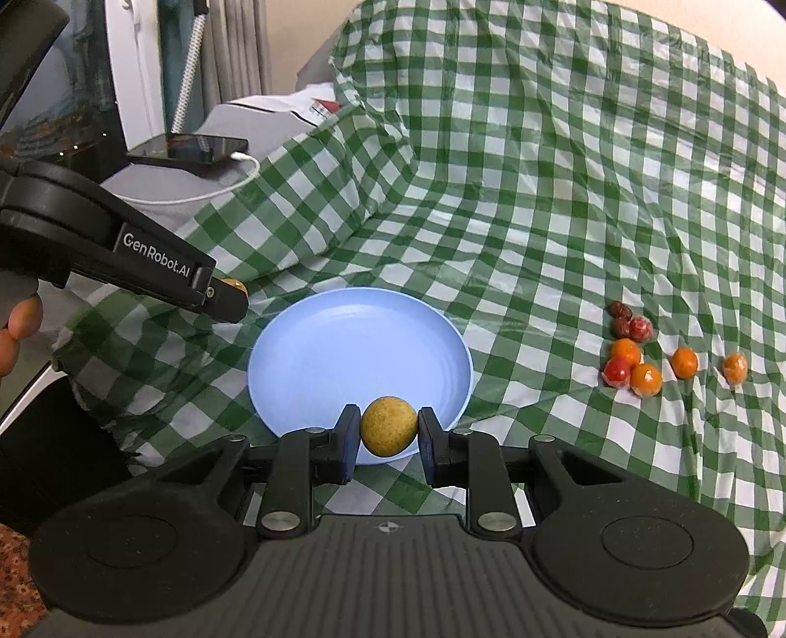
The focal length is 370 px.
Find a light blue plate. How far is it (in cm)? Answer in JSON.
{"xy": [342, 346], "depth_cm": 35.5}
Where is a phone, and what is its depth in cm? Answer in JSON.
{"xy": [192, 153], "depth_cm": 32.9}
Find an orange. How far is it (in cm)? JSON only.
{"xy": [645, 377], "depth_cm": 31.2}
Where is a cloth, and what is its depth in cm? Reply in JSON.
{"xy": [519, 167], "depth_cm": 53.2}
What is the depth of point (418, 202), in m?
0.58
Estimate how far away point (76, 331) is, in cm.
19.9
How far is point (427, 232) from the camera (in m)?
0.52
